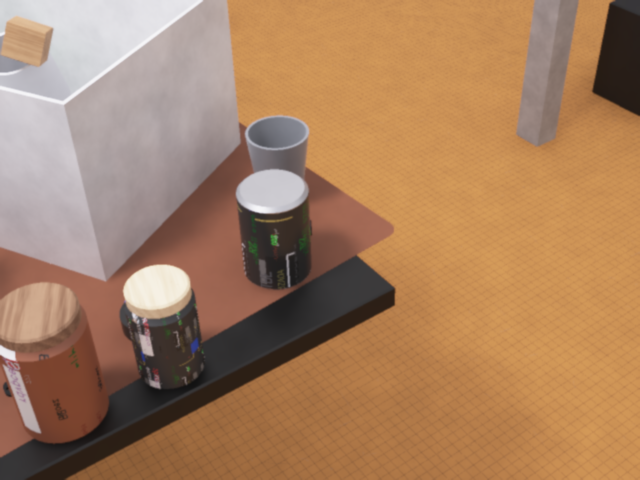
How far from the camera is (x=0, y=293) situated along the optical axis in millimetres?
936

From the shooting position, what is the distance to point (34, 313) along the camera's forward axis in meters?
0.720

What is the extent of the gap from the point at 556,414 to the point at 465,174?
0.753m

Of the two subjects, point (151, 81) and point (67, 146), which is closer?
point (67, 146)

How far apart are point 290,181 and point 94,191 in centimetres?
20.0

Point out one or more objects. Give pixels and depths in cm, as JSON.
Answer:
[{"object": "cup", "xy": [278, 137], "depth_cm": 103.9}, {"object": "jar", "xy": [51, 363], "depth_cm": 71.2}]

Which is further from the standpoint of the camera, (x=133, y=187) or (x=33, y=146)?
(x=133, y=187)

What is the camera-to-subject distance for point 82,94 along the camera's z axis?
2.721ft

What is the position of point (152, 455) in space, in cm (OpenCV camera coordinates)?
(-28.9, 37.2, 150.4)

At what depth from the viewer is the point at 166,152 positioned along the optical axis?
39.09 inches

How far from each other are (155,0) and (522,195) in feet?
3.996

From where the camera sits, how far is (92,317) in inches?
35.56

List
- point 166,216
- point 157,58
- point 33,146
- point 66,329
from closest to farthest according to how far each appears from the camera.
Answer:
point 66,329
point 33,146
point 157,58
point 166,216

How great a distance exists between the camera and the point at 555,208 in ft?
6.628

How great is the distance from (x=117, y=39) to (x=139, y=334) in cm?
50.9

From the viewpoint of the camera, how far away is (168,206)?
3.369ft

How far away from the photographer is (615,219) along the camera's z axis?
1.983 metres

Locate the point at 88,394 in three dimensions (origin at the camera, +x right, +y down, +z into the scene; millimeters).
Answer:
(-202, 135, 758)
